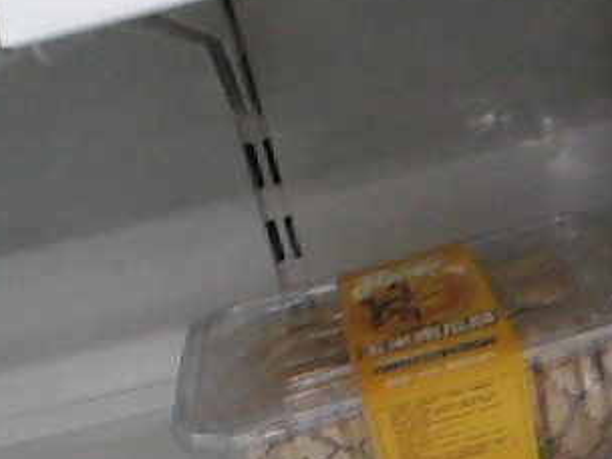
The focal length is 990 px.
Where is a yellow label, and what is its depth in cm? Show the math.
Pixel: (445, 387)
Edges: (365, 405), (525, 362)
Size in the image = √((525 - 365)² + (405 - 362)²) = 166 px
Physical size ≈ 7.1 cm
Depth = focal length × physical size / size in the image = 990 × 7.1 / 166 = 42.3 cm
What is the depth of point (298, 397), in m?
0.445
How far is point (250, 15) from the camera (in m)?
0.569
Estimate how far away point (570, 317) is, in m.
0.449
